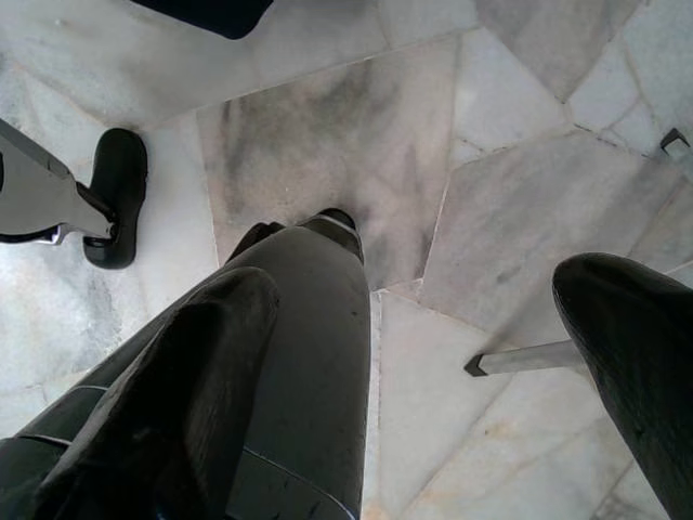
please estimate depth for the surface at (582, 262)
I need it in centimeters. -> Looks like 9.2 centimeters.
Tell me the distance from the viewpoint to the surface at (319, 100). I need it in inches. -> 22.0 inches from the camera.
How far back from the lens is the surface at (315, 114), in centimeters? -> Depth: 56.2 centimeters.
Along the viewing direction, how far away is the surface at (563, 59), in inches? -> Its depth is about 22.1 inches.
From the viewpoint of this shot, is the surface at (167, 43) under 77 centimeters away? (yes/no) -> Yes
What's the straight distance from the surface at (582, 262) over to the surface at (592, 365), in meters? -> About 0.021 meters, straight-line.
